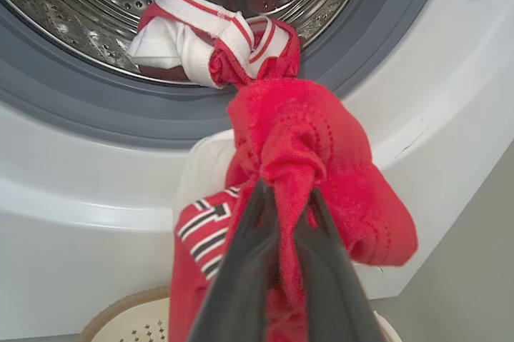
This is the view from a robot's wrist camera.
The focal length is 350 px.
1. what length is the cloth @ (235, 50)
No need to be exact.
~15 cm
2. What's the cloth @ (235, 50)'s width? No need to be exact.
~6 cm
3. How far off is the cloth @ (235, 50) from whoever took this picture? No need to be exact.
~25 cm
